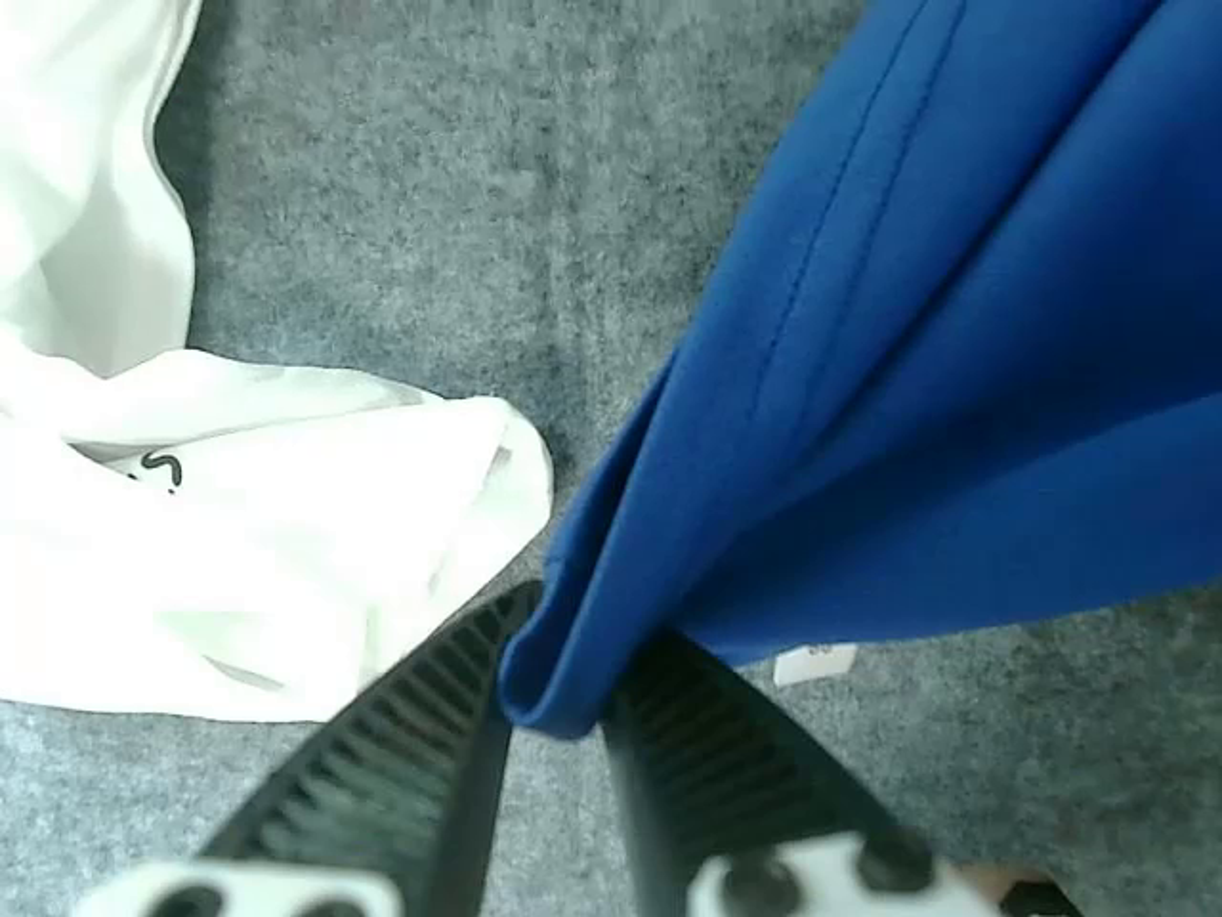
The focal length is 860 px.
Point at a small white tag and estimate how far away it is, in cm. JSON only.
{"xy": [795, 669], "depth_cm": 21.3}
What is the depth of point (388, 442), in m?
0.190
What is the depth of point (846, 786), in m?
0.089
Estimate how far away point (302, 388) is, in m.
0.186
